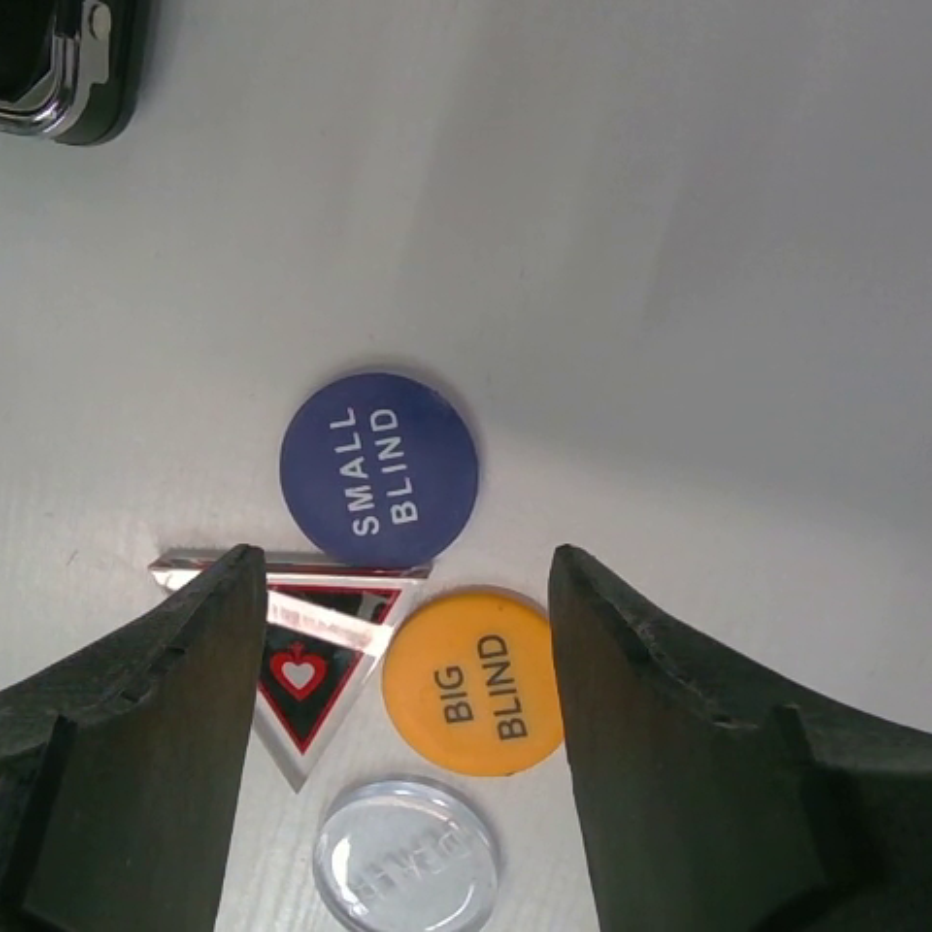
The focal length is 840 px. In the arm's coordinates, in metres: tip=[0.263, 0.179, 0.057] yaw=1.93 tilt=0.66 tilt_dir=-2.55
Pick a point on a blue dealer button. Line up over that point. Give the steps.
Blue dealer button: at (377, 461)
Going straight down, the gripper lands at: (446, 488)
Error right in the picture ~ -0.016 m
Error up in the picture ~ 0.006 m
Picture right, in the arm's axes = (cos(yaw), sin(yaw)) = (cos(1.93), sin(1.93)) = (-0.352, 0.936)
Picture up, in the arm's axes = (-sin(yaw), cos(yaw)) = (-0.936, -0.352)
Move = error right * picture right + error up * picture up = -0.016 * (-0.352, 0.936) + 0.006 * (-0.936, -0.352) = (0.000, -0.017) m
New position = tip + move = (0.263, 0.179) + (0.000, -0.017) = (0.263, 0.162) m
Distance to move = sqrt(0.000**2 + (-0.017)**2) = 0.017 m
Lined up already (within 0.02 m)? 0.017 < 0.02, so yes
